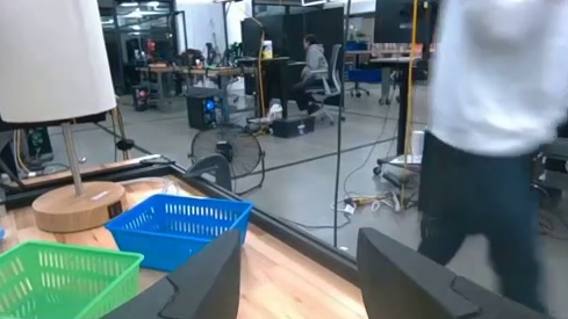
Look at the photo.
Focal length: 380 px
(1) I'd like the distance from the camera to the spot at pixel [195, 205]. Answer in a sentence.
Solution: Looking through the camera, the spot at pixel [195, 205] is about 0.51 m away.
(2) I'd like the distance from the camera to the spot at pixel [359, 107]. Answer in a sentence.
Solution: Looking through the camera, the spot at pixel [359, 107] is about 6.26 m away.
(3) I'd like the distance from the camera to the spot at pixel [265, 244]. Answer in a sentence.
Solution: Looking through the camera, the spot at pixel [265, 244] is about 0.50 m away.
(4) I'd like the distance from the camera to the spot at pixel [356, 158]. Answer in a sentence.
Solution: Looking through the camera, the spot at pixel [356, 158] is about 3.81 m away.
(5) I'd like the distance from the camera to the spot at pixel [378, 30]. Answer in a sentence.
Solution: Looking through the camera, the spot at pixel [378, 30] is about 3.12 m away.
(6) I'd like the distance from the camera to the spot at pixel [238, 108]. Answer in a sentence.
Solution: Looking through the camera, the spot at pixel [238, 108] is about 5.44 m away.
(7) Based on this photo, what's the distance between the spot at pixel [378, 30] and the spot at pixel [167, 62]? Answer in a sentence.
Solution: The distance separating the spot at pixel [378, 30] and the spot at pixel [167, 62] is roughly 3.01 m.
